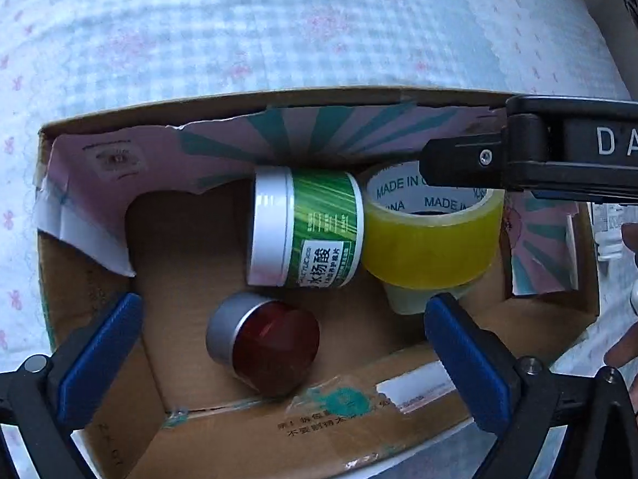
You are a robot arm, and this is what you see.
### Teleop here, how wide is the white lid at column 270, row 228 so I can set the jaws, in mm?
~20 mm

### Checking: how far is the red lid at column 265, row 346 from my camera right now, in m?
~0.164 m

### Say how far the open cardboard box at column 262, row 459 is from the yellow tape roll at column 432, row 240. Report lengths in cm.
~14.1 cm

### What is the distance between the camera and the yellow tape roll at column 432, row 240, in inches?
~6.4 in

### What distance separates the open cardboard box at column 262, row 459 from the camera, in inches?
~5.1 in

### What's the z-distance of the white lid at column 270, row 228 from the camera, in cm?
~16.5 cm

